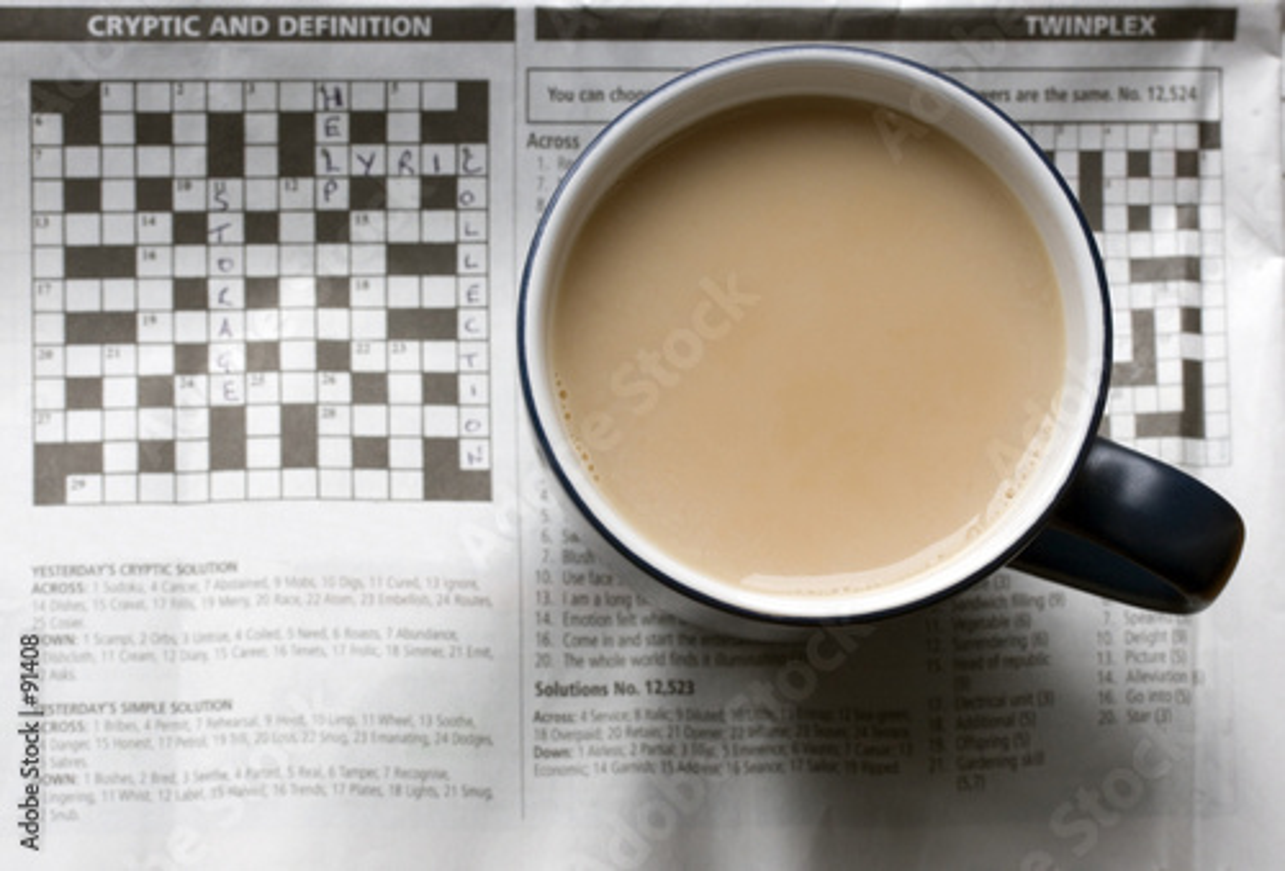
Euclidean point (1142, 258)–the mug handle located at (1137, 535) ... 8.5 centimeters
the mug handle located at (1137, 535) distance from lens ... 34.1 centimeters
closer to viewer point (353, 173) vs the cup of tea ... the cup of tea
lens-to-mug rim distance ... 34.4 centimeters
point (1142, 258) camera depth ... 40.9 centimeters
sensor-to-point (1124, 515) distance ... 34.2 centimeters
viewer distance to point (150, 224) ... 40.7 centimeters
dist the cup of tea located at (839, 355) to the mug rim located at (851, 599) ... 4.0 centimeters
